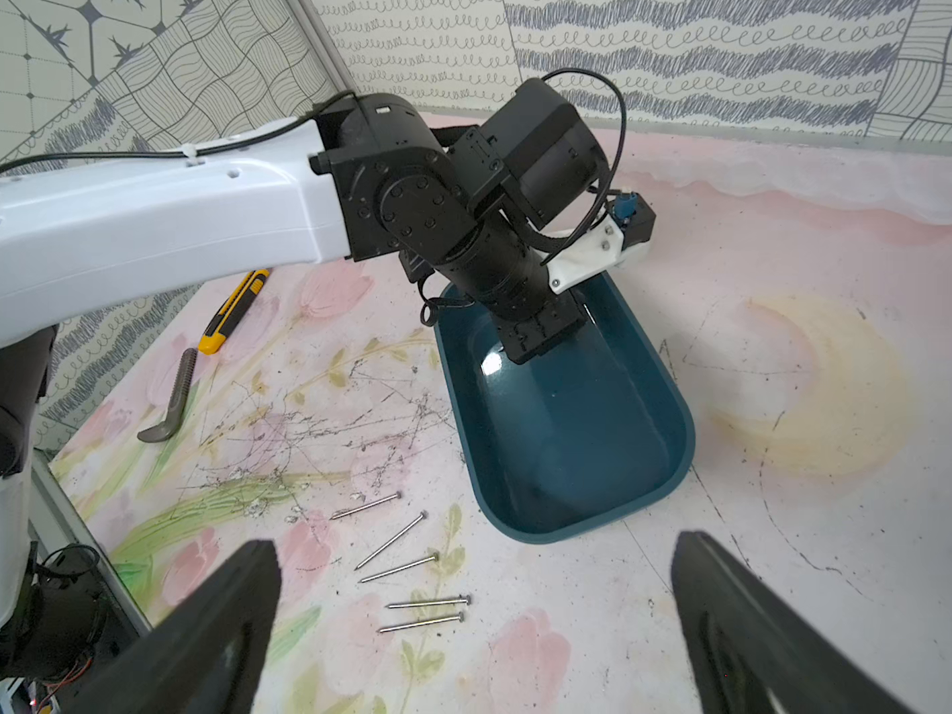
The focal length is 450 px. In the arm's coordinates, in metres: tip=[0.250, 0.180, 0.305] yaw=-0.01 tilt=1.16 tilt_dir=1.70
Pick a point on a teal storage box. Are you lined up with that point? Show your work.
Teal storage box: pixel (599, 466)
Spot straight below the gripper: (595, 653)
Offset right in the image ≈ 0.023 m
Offset up in the image ≈ 0.117 m
Image right, in the arm's axes = (cos(yaw), sin(yaw)) = (cos(-0.01), sin(-0.01)) = (1.000, -0.010)
Image up, in the arm's axes = (-sin(yaw), cos(yaw)) = (0.010, 1.000)
Move = offset right × image right + offset up × image up = 0.023 × (1.000, -0.010) + 0.117 × (0.010, 1.000) = (0.024, 0.117) m
Target = tip + move = (0.250, 0.180) + (0.024, 0.117) = (0.274, 0.297) m
Distance to move = √(0.024² + 0.117²) = 0.119 m
Lined up (within 0.02 m)? 0.119 ≥ 0.02, so no
